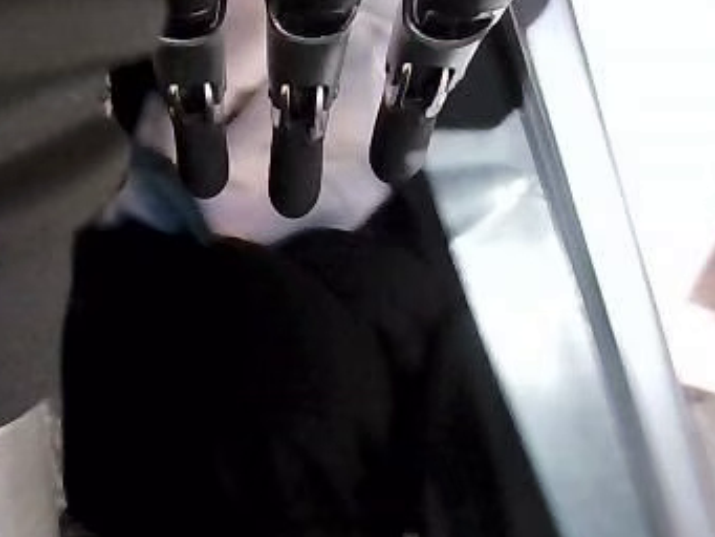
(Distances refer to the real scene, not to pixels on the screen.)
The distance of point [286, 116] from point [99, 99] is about 117 millimeters.
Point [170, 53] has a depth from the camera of 150 millimeters.
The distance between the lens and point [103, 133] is 63 millimeters.
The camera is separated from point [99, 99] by 62 millimeters.
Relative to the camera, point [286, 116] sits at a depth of 176 millimeters.
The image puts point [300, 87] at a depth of 169 millimeters.
